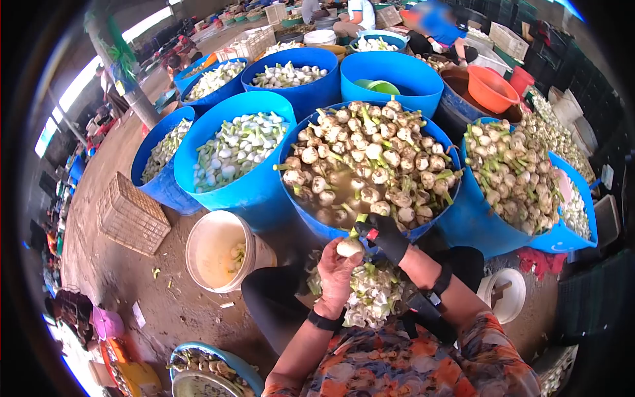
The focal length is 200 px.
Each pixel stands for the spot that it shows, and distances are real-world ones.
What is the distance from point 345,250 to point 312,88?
0.753m

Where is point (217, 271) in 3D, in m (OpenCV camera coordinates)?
(-0.499, 0.308, 0.748)

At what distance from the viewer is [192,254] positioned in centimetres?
62.5

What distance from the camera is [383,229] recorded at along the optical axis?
35.1cm

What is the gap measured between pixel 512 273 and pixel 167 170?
1.585 meters

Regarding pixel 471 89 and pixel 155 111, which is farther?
pixel 155 111

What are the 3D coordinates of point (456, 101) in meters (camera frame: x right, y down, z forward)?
(0.608, -0.485, 0.755)

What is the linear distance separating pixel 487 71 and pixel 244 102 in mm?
1386

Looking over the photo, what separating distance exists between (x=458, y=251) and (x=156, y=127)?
167.4cm

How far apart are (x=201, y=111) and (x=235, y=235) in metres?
0.697

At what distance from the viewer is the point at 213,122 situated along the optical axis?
0.843 metres

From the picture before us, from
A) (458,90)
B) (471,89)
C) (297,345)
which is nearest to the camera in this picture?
(297,345)

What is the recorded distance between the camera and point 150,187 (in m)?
0.654

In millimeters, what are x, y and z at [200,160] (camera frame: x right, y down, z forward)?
(-608, -191, 791)

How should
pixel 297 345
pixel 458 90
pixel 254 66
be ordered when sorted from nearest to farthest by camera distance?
pixel 297 345, pixel 458 90, pixel 254 66

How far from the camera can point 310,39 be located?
1.349 m

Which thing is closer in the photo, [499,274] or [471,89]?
[499,274]

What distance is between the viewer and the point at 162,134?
90.4 centimetres

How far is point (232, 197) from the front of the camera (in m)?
0.617

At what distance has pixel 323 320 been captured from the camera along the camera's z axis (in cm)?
31.7

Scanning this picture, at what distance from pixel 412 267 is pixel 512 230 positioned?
1.476ft

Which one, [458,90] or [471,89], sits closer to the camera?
[471,89]

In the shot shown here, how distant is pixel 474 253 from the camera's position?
0.428 m
